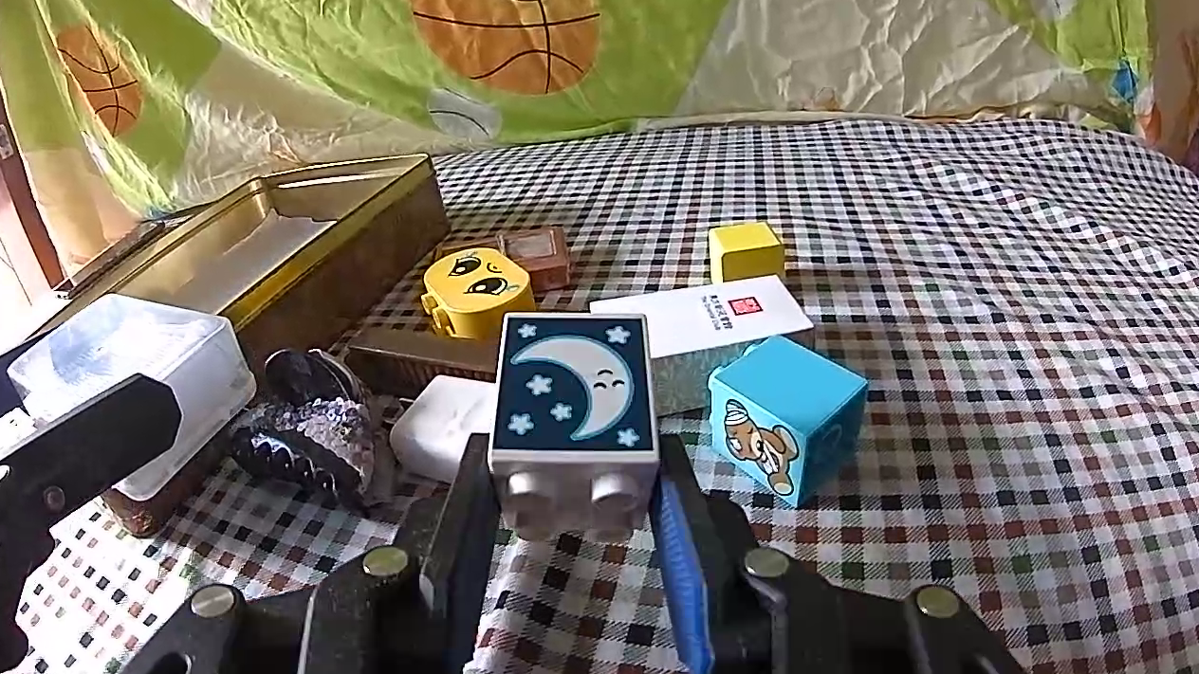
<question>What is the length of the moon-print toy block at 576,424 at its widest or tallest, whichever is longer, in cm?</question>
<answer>4.5 centimeters</answer>
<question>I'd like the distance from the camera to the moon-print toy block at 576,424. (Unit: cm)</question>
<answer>10.6 centimeters</answer>
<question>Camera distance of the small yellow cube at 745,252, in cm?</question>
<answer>23.9 centimeters</answer>
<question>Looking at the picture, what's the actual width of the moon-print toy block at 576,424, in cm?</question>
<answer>3.0 centimeters</answer>
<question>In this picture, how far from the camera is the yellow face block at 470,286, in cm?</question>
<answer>24.5 centimeters</answer>
